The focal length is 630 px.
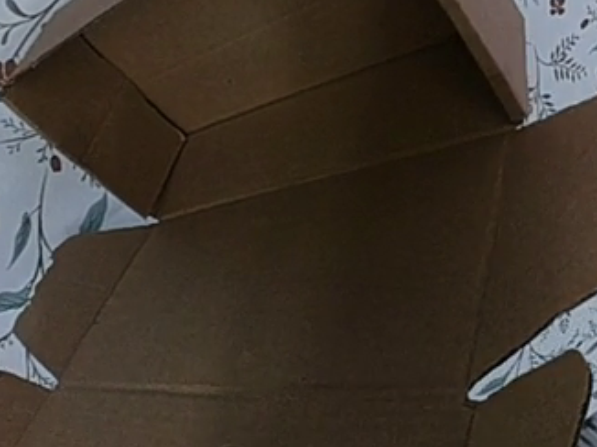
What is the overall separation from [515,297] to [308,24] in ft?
0.449

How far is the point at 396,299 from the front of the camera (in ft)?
0.504

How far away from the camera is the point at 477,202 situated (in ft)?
0.520

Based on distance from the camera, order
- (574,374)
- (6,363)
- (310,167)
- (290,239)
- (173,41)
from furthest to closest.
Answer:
1. (6,363)
2. (173,41)
3. (310,167)
4. (290,239)
5. (574,374)

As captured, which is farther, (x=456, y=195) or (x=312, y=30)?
(x=312, y=30)

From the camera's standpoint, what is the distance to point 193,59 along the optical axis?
255 millimetres

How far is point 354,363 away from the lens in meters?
0.147

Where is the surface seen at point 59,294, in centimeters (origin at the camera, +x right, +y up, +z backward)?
(-10.9, -3.3, -27.1)

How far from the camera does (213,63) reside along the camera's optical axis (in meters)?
0.253

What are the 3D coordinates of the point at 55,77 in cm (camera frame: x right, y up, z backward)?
(-10.4, 5.8, -24.7)

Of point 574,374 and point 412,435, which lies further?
point 412,435

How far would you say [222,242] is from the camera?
0.226m

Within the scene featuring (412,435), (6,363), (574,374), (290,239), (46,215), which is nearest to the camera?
(574,374)

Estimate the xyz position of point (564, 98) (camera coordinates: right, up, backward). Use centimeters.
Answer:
(19.9, 9.2, -43.1)

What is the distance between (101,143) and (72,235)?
0.218 feet

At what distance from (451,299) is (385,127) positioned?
3.31 inches

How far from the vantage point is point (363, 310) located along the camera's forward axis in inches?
6.21

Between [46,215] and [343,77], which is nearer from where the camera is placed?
[343,77]

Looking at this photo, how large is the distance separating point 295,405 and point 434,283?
0.045 meters

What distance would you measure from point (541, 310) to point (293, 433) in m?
0.063

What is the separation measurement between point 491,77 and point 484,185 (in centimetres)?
3.0

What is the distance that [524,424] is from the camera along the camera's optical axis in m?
0.104

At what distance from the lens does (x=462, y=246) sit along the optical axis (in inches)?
5.95
